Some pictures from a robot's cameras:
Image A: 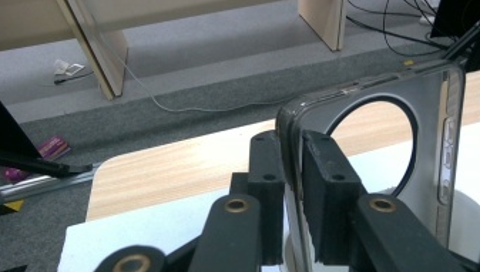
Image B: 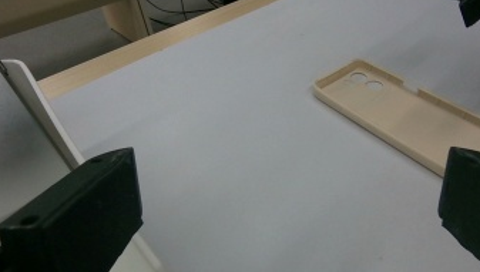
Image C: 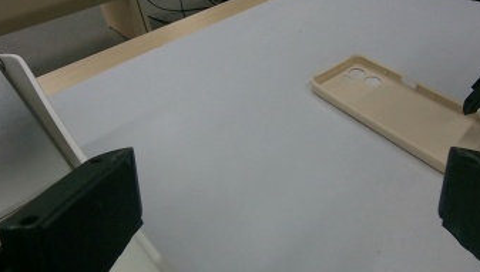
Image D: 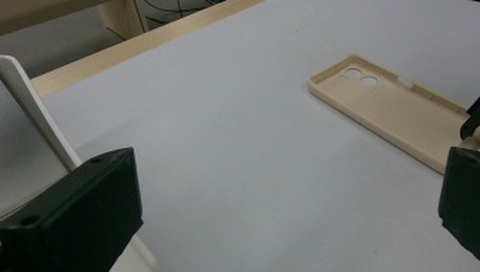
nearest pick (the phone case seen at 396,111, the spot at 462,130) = The spot at 462,130.
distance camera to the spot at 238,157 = 26.6 cm.
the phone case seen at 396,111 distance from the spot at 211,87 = 19.4 cm.
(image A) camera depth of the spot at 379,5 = 200.1 cm.
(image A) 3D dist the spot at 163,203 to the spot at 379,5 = 219.0 cm.
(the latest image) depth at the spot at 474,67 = 32.6 cm.
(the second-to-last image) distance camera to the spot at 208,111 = 31.5 cm.
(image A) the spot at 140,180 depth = 33.3 cm.
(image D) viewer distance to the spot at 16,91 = 22.9 cm.
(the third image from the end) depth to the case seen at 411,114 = 28.7 cm.
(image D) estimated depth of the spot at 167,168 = 26.5 cm.
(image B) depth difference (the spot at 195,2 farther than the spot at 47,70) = 29.8 cm.
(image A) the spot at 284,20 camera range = 206.7 cm.
